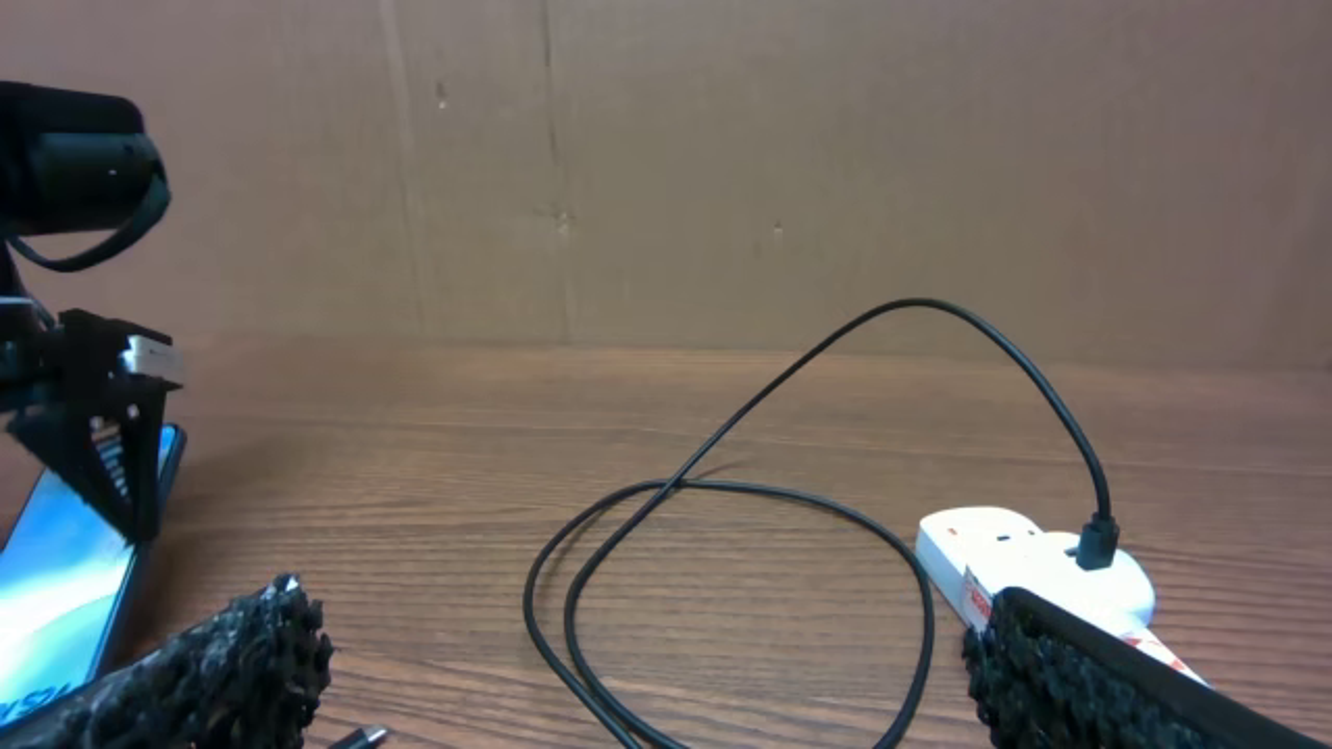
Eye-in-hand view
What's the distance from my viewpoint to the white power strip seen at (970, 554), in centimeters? Roughly 33.1cm
